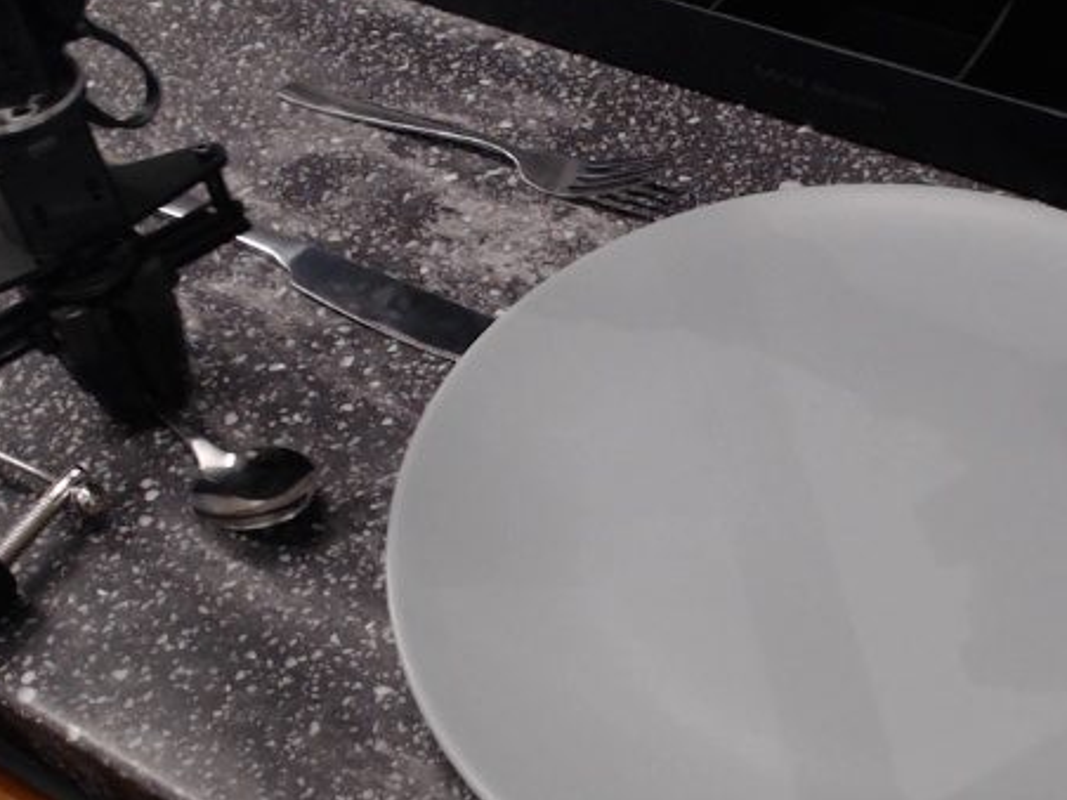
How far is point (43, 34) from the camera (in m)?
0.37
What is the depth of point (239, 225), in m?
0.45
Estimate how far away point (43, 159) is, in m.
0.38
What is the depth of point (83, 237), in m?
0.40
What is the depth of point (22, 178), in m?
0.38
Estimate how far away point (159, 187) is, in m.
0.42
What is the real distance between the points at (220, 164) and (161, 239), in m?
0.03
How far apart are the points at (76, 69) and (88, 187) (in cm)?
3.2
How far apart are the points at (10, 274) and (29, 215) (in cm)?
2.0
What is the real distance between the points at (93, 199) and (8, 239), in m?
0.03
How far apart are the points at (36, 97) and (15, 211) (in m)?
0.04
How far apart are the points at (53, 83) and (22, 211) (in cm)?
3.7
